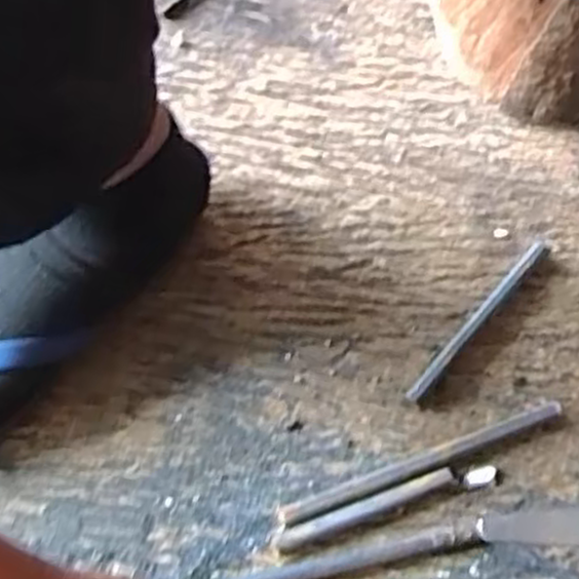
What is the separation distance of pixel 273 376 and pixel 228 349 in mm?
35

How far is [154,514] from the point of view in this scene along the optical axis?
473 millimetres

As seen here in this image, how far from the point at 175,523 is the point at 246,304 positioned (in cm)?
15.3

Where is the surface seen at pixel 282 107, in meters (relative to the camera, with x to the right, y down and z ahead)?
(-0.005, -0.137, 0.603)

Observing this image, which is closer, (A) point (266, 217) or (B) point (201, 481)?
(B) point (201, 481)

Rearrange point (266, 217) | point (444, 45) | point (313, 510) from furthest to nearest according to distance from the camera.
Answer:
point (444, 45)
point (266, 217)
point (313, 510)

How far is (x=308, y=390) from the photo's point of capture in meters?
0.51

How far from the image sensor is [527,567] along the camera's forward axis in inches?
18.96

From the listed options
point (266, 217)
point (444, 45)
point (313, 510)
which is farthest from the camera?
point (444, 45)

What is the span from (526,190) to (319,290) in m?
0.17

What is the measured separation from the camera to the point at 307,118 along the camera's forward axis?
0.60 meters

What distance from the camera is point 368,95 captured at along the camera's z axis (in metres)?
0.61

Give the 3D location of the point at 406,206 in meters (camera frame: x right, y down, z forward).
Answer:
(0.084, -0.059, 0.574)

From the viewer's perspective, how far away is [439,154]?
59.5 cm

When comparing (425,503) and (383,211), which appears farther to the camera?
(383,211)

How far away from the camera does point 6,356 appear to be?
0.46 metres

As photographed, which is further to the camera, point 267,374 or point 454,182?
point 454,182

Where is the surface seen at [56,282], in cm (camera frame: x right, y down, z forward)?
(-13.5, -0.4, 45.4)

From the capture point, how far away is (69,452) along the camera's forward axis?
48.2 cm

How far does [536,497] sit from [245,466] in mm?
185

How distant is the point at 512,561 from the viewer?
48.2cm

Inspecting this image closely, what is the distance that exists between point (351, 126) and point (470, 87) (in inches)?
3.91

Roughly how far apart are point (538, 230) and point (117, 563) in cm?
36.7
